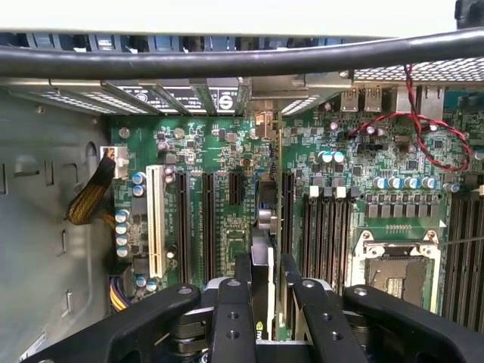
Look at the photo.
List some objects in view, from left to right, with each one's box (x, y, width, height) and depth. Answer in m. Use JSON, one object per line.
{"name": "multicolored wire bundle", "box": [66, 151, 50, 76], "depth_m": 0.166}
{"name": "multicolored wire bundle", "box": [110, 278, 21, 34], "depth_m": 0.206}
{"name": "green motherboard", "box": [110, 110, 372, 202], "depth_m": 0.235}

